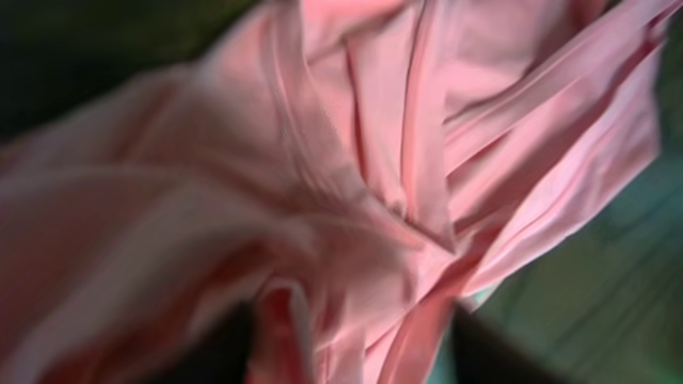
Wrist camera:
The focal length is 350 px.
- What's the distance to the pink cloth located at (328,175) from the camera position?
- about 15.7 centimetres
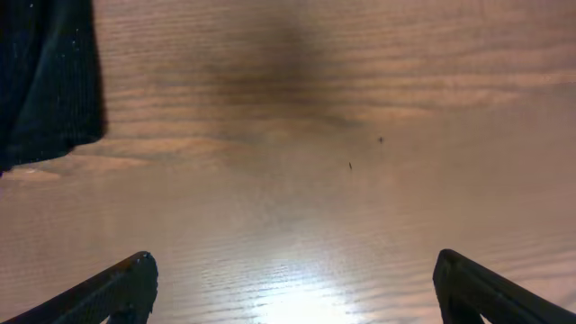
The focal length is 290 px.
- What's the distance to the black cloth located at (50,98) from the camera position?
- about 24.3 centimetres
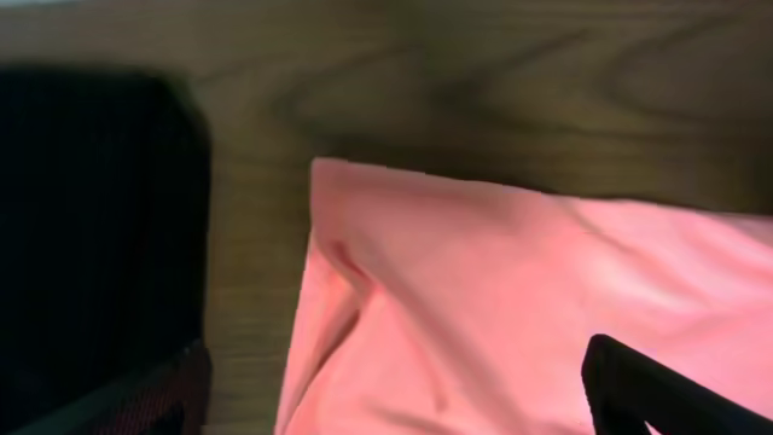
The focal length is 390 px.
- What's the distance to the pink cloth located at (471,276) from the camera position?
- about 21.6 centimetres
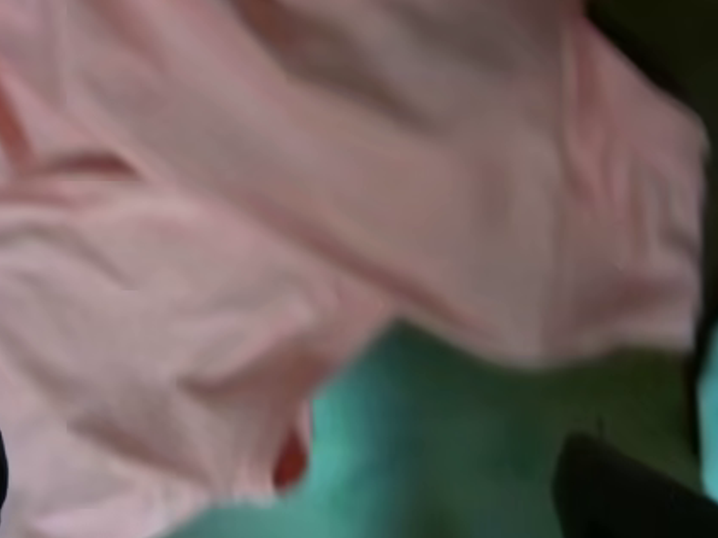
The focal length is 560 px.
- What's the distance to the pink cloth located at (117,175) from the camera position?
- about 25.2 centimetres
